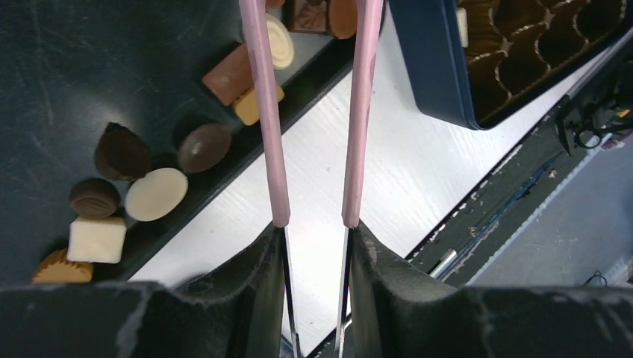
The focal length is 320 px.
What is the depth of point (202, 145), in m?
0.196
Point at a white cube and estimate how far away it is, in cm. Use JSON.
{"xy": [98, 234], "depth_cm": 19.2}
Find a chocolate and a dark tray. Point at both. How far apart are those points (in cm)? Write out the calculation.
Chocolate: at (205, 145), depth ≈ 19.7 cm
Dark tray: at (106, 61), depth ≈ 17.5 cm
Difference across the image ≈ 6.4 cm
Depth difference = 19.7 − 17.5 = 2.2 cm
Distance = √(difference across the image² + depth difference²) = √(6.4² + 2.2²) = 6.8 cm
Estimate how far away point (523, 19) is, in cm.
24.6
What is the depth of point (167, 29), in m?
0.181
